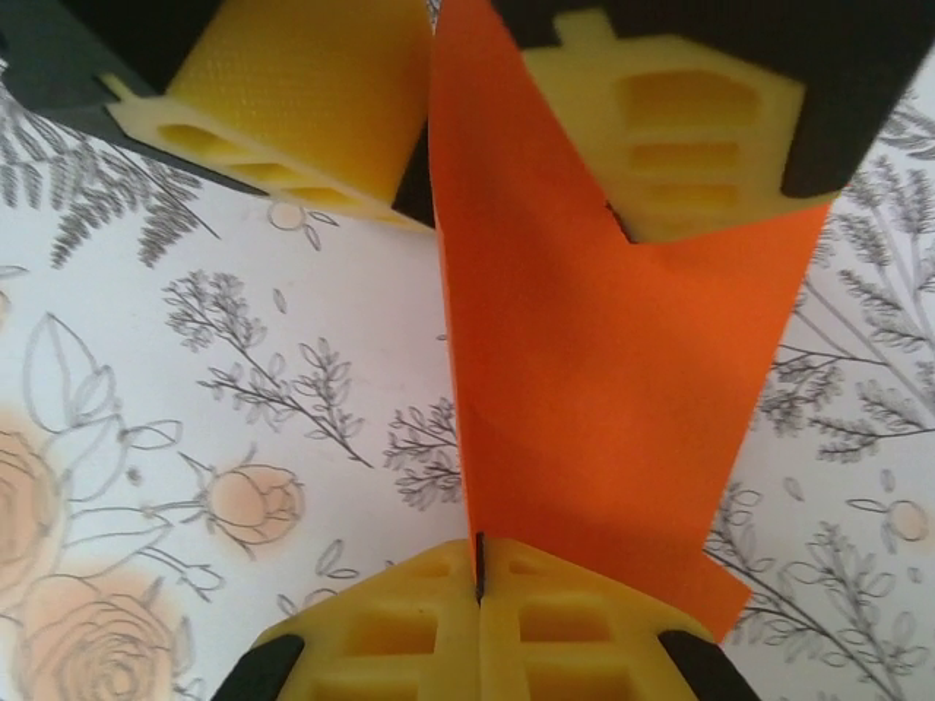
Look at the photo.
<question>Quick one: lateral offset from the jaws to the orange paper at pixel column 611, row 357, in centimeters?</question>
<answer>right 2.9 centimeters</answer>
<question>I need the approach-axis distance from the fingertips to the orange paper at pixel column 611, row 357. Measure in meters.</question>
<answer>approximately 0.040 meters</answer>
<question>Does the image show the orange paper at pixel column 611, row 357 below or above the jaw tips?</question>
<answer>above</answer>
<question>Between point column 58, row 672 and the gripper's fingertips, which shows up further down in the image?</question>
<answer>point column 58, row 672</answer>
